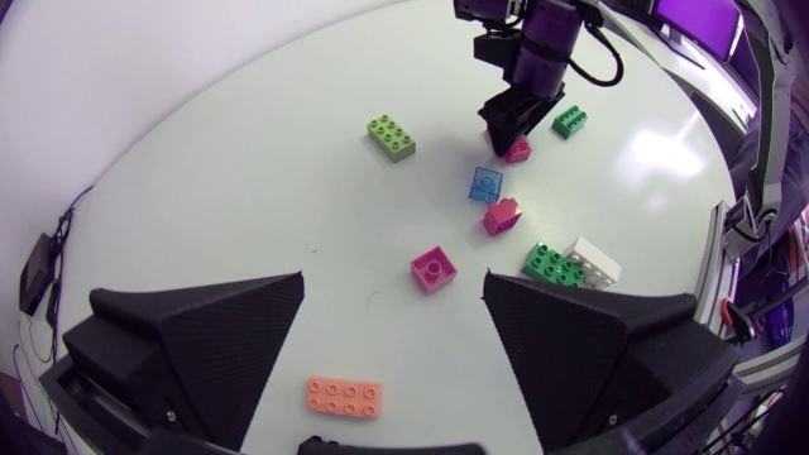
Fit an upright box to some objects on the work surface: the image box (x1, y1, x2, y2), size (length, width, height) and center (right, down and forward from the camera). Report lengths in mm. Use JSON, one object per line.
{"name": "pink toy brick", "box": [411, 246, 456, 293], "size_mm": [36, 34, 24], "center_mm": [26, 42, 265]}
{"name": "pink toy brick", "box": [483, 198, 522, 236], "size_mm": [33, 23, 31], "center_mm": [99, -6, 283]}
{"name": "green toy brick", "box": [367, 115, 416, 162], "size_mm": [64, 34, 22], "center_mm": [-17, -107, 340]}

